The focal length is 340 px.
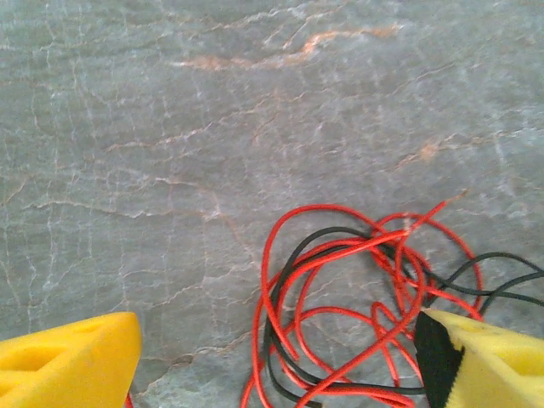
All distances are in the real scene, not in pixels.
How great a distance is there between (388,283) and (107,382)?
0.564 feet

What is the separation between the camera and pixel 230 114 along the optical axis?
0.215m

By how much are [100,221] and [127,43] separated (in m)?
0.116

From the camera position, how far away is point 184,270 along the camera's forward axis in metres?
0.187

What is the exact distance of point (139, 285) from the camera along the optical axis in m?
0.181

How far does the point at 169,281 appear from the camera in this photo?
18.4 centimetres

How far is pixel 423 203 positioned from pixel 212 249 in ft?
0.475

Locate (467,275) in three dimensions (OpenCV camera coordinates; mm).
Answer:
(133, 47, 221)

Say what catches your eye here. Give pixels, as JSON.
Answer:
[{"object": "red-and-black cables", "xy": [395, 256]}]

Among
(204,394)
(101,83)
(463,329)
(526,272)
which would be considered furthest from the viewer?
(526,272)

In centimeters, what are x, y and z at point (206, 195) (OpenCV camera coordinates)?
(-3.7, -0.5, 19.9)

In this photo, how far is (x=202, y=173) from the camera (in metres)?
0.202

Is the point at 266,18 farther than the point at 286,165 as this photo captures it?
Yes

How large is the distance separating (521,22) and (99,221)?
36.9 cm

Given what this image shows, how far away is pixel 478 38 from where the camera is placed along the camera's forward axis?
0.274m

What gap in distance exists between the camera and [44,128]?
0.624 feet

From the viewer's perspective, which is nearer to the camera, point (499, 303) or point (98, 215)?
point (98, 215)

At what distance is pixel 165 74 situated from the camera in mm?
212
